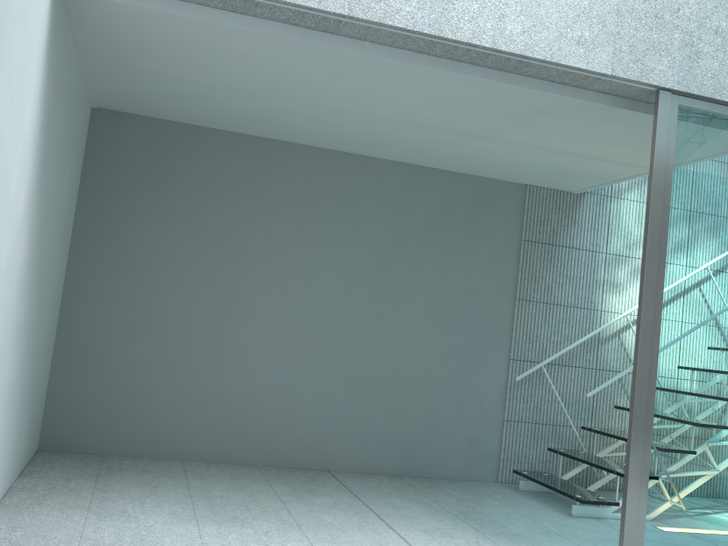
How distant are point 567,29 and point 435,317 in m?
2.35

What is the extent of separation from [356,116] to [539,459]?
8.73ft

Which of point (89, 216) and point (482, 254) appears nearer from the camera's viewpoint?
point (89, 216)

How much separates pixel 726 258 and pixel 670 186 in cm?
41

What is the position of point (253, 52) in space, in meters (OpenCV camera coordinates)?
(-0.47, -0.94, 3.30)

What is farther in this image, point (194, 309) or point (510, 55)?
point (194, 309)

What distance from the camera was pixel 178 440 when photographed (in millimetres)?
4622

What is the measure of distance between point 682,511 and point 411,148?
97.5 inches

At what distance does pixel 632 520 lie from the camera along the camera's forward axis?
3169mm

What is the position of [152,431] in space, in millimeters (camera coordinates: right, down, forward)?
(-1244, 929, 4584)

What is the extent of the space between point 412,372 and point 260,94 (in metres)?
2.09

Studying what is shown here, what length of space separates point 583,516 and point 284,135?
2801mm

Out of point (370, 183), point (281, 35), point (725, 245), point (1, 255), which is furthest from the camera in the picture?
point (370, 183)

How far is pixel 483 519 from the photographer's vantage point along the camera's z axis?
13.2 ft

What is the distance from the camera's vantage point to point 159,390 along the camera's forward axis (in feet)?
15.1

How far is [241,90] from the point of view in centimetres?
389

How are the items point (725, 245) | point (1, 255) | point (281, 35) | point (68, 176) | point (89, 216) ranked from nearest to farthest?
point (1, 255)
point (281, 35)
point (725, 245)
point (68, 176)
point (89, 216)

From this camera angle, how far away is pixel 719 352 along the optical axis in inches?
131

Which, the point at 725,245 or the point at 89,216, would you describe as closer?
the point at 725,245

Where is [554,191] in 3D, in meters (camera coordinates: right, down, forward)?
(1.31, -0.56, 5.35)

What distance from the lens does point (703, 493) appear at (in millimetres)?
3279

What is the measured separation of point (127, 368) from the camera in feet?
15.0

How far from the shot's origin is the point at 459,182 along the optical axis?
5180 mm
